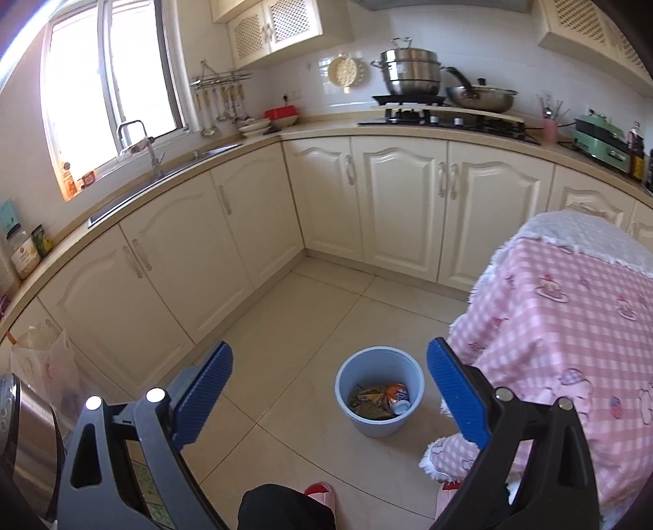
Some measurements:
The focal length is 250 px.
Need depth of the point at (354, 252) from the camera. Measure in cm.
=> 133.8 cm
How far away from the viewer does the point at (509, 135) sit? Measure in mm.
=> 660 mm
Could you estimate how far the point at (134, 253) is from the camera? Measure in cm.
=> 71.2 cm
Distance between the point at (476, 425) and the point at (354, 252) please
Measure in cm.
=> 128.6 cm
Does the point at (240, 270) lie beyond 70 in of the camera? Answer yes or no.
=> No
